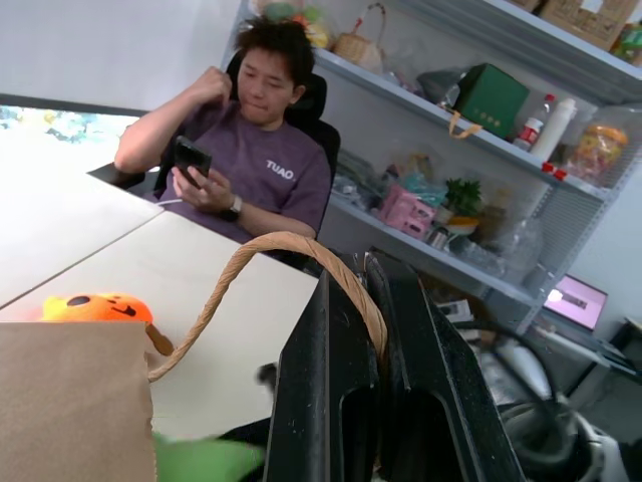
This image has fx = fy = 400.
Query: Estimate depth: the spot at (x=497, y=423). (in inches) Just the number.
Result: 2.3
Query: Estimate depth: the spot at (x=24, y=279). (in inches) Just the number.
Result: 14.6
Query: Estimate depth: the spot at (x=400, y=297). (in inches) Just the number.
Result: 2.9
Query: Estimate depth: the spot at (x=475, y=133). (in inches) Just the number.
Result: 54.1
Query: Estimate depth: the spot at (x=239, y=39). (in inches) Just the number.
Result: 39.4
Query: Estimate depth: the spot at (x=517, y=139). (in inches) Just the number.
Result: 56.3
